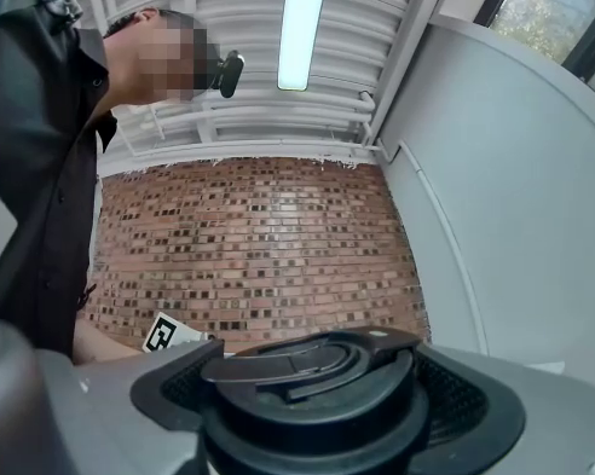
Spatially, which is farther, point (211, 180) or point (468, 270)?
point (211, 180)

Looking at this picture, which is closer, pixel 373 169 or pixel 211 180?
pixel 211 180

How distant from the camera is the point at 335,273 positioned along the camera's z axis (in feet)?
3.576

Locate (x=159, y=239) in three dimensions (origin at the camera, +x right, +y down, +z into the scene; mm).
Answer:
(-962, -3, 1131)

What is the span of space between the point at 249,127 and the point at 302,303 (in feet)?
5.705

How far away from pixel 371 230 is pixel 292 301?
75.8 cm

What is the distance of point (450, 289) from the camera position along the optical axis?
814mm

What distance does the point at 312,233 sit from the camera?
1214mm

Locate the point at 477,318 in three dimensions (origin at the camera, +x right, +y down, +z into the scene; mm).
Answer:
(878, 380, 594)

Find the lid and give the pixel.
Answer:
[311,400]

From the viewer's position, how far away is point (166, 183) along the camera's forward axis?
137.3cm

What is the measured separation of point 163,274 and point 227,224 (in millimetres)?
528

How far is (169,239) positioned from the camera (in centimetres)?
113.5

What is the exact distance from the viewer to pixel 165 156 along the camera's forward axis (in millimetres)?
1473

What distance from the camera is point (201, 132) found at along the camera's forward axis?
1507mm

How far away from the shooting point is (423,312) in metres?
0.986

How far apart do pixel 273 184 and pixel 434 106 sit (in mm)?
1256

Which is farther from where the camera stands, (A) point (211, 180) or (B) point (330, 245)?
(A) point (211, 180)
